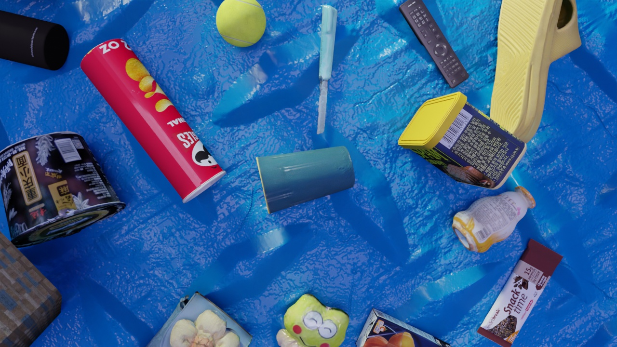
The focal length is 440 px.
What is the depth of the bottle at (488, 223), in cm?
60.9
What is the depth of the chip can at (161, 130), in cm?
58.7
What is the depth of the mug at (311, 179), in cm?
59.7
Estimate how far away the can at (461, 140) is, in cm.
56.8
